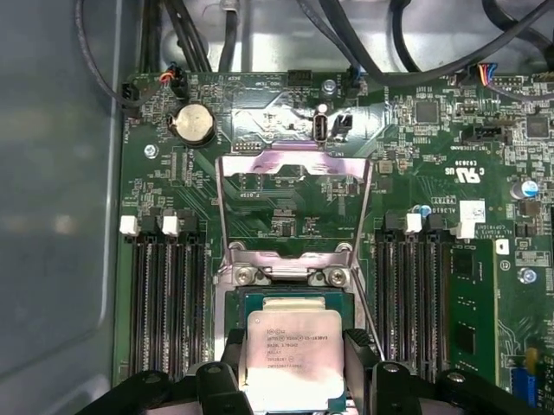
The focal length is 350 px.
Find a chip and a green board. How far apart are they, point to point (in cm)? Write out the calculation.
Chip: pixel (426, 108), depth ≈ 18.1 cm
Green board: pixel (291, 212), depth ≈ 17.9 cm
Offset in the image plane ≈ 9.1 cm
Depth offset = 18.1 - 17.9 = 0.2 cm
Distance = √(offset in the image plane² + depth offset²) = √(9.1² + 0.2²) = 9.1 cm
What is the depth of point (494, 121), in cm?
17.7
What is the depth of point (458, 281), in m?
0.160
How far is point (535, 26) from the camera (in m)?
0.180
